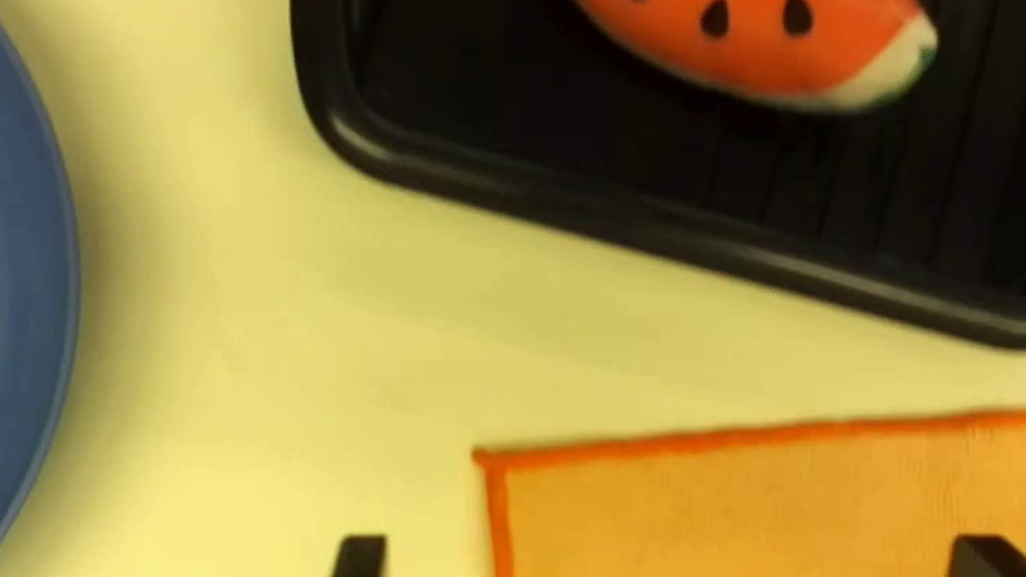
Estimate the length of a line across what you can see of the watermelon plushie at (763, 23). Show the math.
Actual span: about 8.5 cm
Opposite edges: (594, 23), (932, 23)
Span in pixels = 932 - 594 = 338 px
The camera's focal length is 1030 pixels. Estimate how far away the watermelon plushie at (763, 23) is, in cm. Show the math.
Distance = focal length * actual span / span in pixels = 1030 * 8.5 / 338 = 25.9 cm
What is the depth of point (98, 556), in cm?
30.0
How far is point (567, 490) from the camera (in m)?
0.303
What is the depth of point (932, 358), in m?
0.307
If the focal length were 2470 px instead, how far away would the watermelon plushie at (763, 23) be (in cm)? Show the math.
Distance = focal length * actual span / span in pixels = 2470 * 8.5 / 338 = 62.1 cm
